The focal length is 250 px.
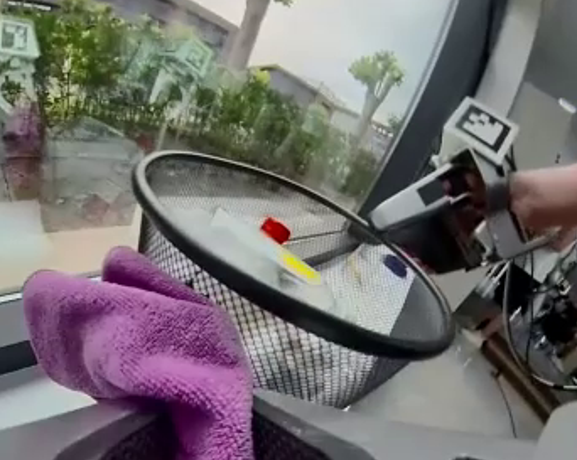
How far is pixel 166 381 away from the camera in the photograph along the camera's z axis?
61 millimetres

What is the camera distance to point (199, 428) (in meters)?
0.06

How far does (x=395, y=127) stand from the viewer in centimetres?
96.1

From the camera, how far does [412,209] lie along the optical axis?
254 millimetres

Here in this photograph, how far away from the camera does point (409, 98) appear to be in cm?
91.4

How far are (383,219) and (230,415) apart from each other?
9.39 inches

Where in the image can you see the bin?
(334, 346)

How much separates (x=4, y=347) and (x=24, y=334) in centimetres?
2.7

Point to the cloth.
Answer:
(164,363)

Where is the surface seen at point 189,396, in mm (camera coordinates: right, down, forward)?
(-27, 50, 61)

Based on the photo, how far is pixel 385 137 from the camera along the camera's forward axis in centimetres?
95.3

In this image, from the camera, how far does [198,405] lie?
6.2 cm

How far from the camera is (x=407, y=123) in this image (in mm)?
954

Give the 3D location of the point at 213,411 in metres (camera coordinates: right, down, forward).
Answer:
(-0.019, 0.054, 0.062)
